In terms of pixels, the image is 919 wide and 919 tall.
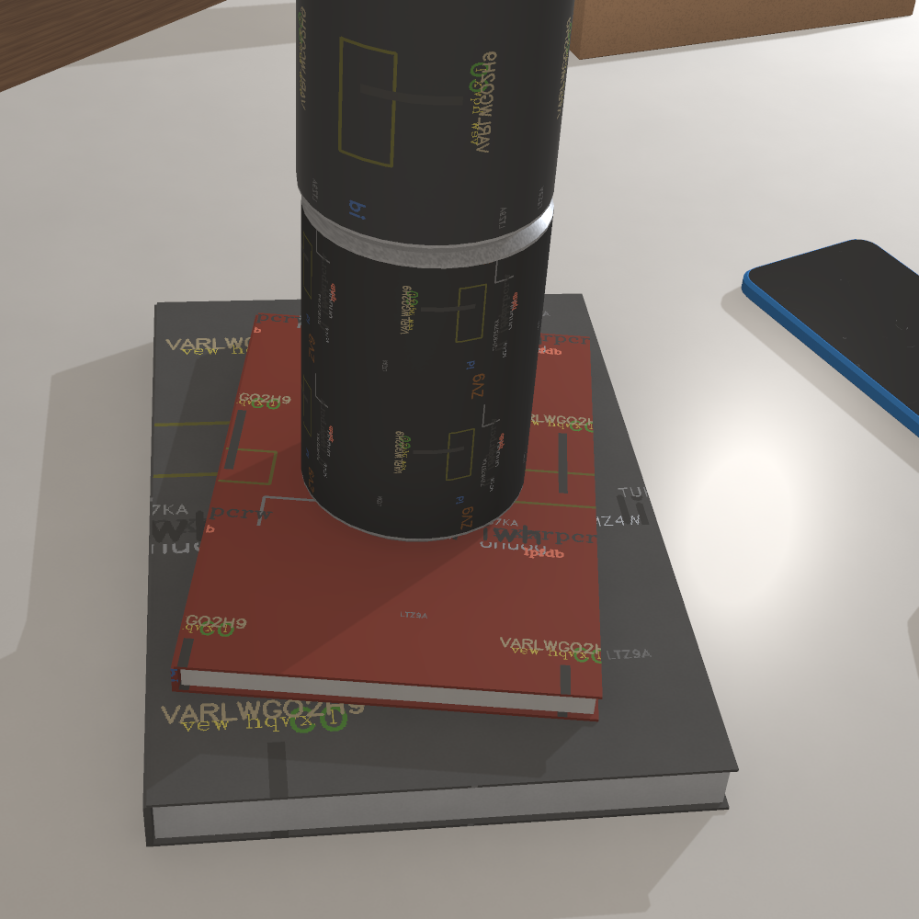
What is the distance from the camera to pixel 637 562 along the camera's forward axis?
1.788 feet

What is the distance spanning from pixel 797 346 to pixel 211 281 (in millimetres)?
241

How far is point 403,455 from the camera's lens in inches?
19.81

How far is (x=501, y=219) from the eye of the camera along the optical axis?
0.454 metres

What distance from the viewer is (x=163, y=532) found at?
54.3 cm

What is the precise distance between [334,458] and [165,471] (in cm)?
7.9

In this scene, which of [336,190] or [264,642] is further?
[264,642]

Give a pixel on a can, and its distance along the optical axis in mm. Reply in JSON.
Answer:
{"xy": [418, 379], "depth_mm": 485}

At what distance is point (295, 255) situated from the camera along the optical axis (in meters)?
0.710

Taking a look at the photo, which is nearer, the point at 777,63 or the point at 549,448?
the point at 549,448

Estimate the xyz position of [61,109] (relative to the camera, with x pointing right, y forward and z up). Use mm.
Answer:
(-190, 797, 167)

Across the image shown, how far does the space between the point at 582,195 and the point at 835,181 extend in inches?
4.89

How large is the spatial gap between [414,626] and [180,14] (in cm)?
202.1

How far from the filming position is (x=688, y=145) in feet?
2.648

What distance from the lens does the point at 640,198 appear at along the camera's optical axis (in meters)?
0.765

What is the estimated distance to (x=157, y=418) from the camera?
589 millimetres

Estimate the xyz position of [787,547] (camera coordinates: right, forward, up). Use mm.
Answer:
(114, 583, -31)

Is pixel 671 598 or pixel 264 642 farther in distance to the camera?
pixel 671 598
